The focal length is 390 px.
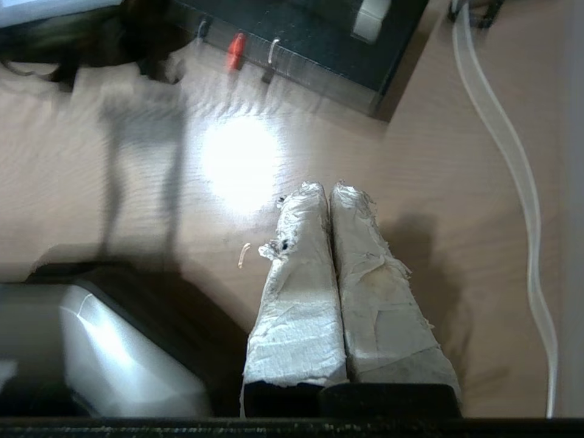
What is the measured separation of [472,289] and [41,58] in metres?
0.70

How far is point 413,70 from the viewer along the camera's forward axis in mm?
586

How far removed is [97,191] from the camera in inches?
24.09

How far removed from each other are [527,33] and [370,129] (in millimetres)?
272

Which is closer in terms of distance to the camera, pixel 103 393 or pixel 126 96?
pixel 103 393

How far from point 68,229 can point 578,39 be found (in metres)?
0.80

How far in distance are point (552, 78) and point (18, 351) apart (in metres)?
0.76

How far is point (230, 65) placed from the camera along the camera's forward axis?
597mm

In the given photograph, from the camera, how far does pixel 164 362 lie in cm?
36.3

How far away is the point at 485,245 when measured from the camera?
0.60m

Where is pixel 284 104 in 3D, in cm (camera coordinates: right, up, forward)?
(-1.2, 17.4, 59.6)

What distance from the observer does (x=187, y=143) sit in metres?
0.60

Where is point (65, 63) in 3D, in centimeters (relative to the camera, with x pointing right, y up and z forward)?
(-32.1, 22.0, 54.9)

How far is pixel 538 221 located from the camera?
59.5 centimetres

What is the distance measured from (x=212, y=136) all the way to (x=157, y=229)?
0.553 ft

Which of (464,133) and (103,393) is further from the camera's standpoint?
(464,133)

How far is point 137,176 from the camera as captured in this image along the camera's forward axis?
60.9cm

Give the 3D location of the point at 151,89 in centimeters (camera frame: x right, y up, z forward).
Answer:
(-21.7, 20.0, 60.1)

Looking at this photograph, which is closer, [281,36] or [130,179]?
[281,36]

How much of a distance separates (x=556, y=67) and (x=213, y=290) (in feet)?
2.04

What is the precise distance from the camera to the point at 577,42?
53.7 centimetres
